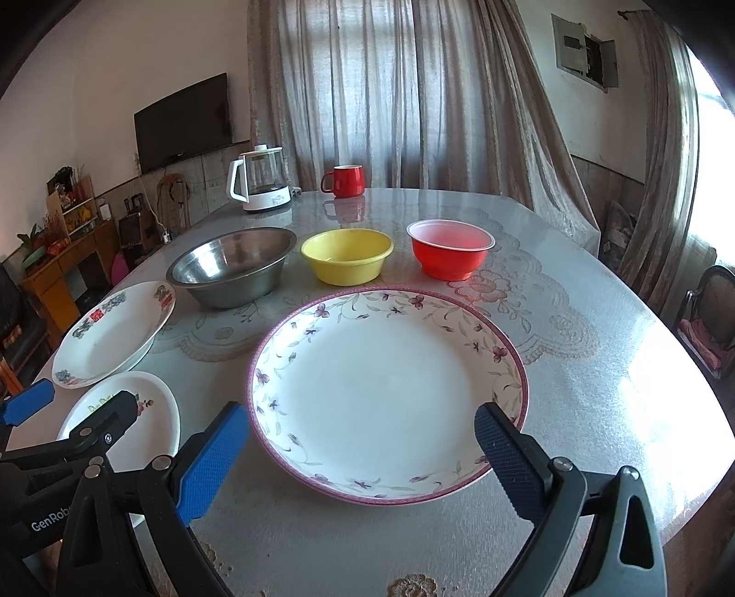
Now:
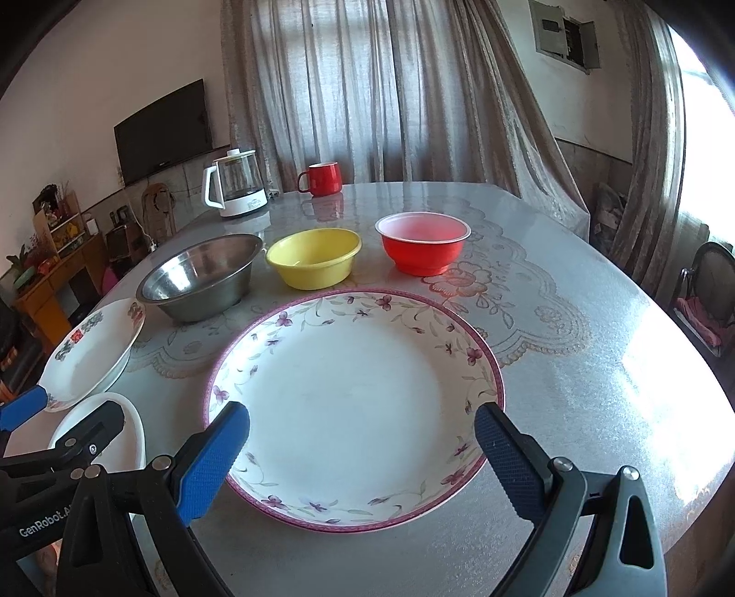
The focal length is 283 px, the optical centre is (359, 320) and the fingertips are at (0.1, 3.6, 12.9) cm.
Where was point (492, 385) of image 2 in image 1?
[517, 379]
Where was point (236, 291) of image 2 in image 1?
[268, 282]
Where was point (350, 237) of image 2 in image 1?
[381, 238]
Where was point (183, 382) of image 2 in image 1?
[216, 365]
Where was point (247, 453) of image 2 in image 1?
[289, 434]
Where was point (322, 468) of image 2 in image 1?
[363, 449]
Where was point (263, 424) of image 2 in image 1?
[304, 408]
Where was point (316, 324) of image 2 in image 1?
[351, 317]
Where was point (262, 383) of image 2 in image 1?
[301, 369]
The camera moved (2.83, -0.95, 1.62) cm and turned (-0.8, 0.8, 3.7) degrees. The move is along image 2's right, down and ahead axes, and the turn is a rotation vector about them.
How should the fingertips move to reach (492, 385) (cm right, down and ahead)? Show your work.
In image 1: (517, 379)
Lens distortion: too large to triangulate
Estimated depth: about 16.9 cm
Right of the camera: about 8.8 cm
Down from the camera: about 4.3 cm
From the fingertips = (right, down, depth) - fingertips = (8.8, 4.3, 16.9) - (0.1, 3.6, 12.9) = (8.7, 0.7, 4.0) cm
Would the fingertips close on that exact spot? no
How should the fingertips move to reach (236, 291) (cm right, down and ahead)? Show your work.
In image 1: (268, 282)
Lens distortion: too large to triangulate
Estimated depth: about 29.5 cm
Right of the camera: about -13.8 cm
Down from the camera: about -3.2 cm
From the fingertips = (right, down, depth) - fingertips = (-13.8, -3.2, 29.5) - (0.1, 3.6, 12.9) = (-13.9, -6.8, 16.6) cm
Would the fingertips close on that exact spot? no
